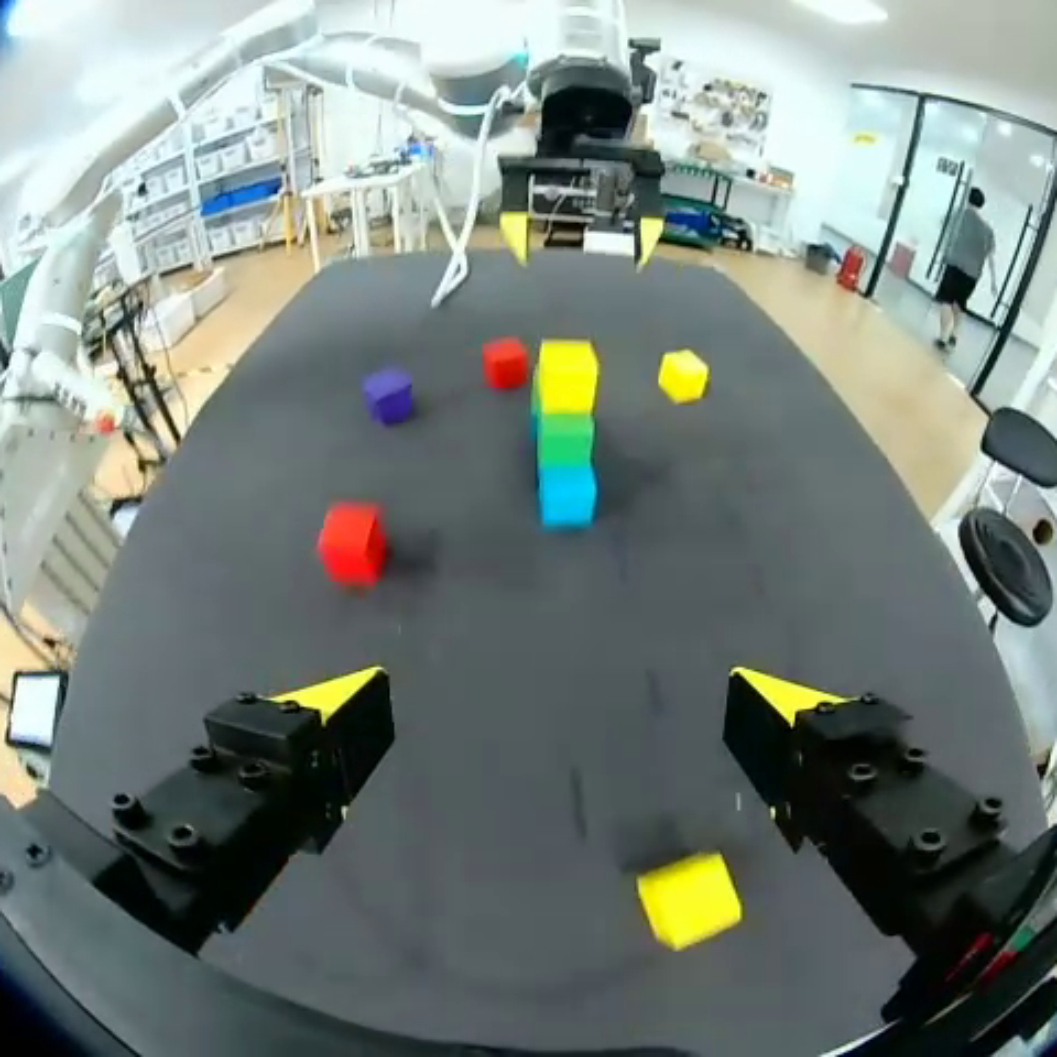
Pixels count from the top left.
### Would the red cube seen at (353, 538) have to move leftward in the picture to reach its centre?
No

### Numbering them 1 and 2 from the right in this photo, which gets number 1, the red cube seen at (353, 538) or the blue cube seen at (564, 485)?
The blue cube

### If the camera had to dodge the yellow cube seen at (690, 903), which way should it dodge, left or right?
Left

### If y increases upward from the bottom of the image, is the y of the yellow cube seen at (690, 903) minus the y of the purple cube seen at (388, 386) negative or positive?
Negative

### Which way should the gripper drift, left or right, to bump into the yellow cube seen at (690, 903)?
Right

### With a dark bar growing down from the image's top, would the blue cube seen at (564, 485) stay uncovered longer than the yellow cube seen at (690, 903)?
No

